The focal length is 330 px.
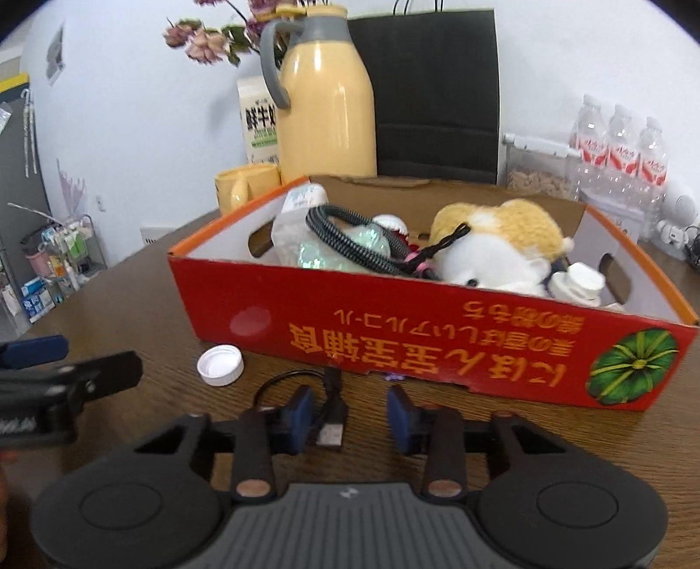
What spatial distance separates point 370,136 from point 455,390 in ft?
1.184

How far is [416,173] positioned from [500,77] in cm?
25.3

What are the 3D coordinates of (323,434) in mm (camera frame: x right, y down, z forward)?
(-14, 58, 153)

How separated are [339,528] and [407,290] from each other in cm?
11.1

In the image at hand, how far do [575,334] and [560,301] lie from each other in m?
0.022

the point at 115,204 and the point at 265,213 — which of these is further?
the point at 115,204

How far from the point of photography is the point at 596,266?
23.8 cm

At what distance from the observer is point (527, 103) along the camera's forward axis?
0.409m

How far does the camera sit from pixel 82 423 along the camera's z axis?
0.157 m

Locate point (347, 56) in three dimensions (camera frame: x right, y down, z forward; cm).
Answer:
(-0.4, -33.4, 32.1)

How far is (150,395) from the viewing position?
0.181m

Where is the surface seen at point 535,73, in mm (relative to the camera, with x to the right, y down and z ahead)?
(314, -411, 368)

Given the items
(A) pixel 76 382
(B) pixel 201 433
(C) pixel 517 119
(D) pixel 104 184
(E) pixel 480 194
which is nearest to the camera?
(B) pixel 201 433

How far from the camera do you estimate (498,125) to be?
14.57 inches

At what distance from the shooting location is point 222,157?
0.746 metres

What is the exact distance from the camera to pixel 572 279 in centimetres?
17.4

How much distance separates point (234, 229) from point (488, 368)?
0.687ft

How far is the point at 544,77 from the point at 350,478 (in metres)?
0.624

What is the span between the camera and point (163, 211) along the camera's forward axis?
967 mm

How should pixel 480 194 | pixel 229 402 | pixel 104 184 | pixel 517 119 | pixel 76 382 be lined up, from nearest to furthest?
1. pixel 76 382
2. pixel 229 402
3. pixel 480 194
4. pixel 517 119
5. pixel 104 184

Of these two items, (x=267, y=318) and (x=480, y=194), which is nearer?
(x=267, y=318)

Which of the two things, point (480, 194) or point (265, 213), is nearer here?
point (265, 213)

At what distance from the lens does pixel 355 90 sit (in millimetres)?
342
